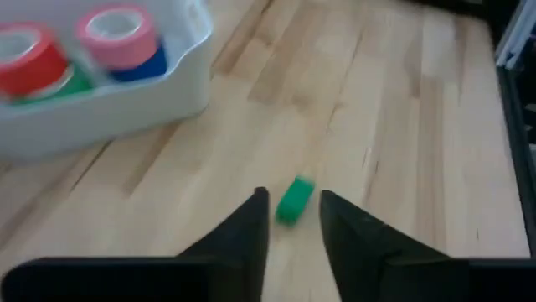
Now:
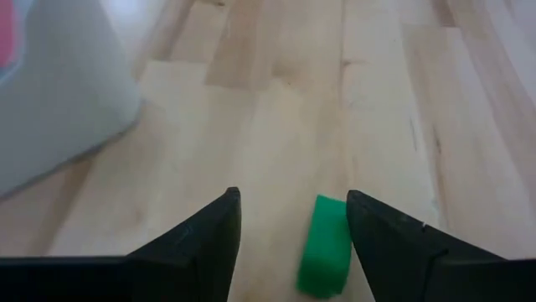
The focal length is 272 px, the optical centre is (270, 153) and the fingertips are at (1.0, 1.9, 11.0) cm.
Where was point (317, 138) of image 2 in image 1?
[306, 147]
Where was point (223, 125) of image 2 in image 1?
[253, 126]
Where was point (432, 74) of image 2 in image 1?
[390, 127]
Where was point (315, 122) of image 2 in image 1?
[308, 137]
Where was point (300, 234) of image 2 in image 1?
[281, 191]
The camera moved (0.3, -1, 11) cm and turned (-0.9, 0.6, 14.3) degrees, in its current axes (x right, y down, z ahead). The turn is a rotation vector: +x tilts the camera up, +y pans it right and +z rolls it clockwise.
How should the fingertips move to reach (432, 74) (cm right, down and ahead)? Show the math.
Match in image 1: (390, 127)
Lens distortion: small
Without the rotation = (390, 127) rotated by (0.9, -0.6, -14.3) degrees = (376, 94)
Parallax in x = 376 - 432 = -56 px
Pixels from centre = 376 - 270 = 106 px
Depth = (focal length * move right - pixels from centre * move ahead) / parallax = (272 * 0.3 - 106 * 11) / (-56) = (81.6 - 1166) / (-56) = -1084.4 / (-56) = 19.4 cm
Right of the camera ≈ 11.7 cm
Down from the camera ≈ -5.8 cm
From the fingertips = (right, down, depth) - fingertips = (11.7, -5.8, 19.4) - (1.0, 1.9, 11.0) = (10.7, -7.7, 8.4) cm
Between the fingers? no
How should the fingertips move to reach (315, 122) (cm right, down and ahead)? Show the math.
Match in image 1: (308, 137)
Lens distortion: small
Without the rotation = (308, 137) rotated by (0.9, -0.6, -14.3) degrees = (300, 124)
Parallax in x = 300 - 315 = -15 px
Pixels from centre = 300 - 270 = 30 px
Depth = (focal length * move right - pixels from centre * move ahead) / parallax = (272 * 0.3 - 30 * 11) / (-15) = (81.6 - 330) / (-15) = -248.4 / (-15) = 16.6 cm
Right of the camera = (x - centre x) * depth / focal length = (315 - 270) * 16.6 / 272 = 2.7 cm
Down from the camera = (y - centre y) * depth / focal length = (122 - 153) * 16.6 / 272 = -1.9 cm
From the fingertips = (right, down, depth) - fingertips = (2.7, -1.9, 16.6) - (1.0, 1.9, 11.0) = (1.7, -3.8, 5.6) cm
Between the fingers? no
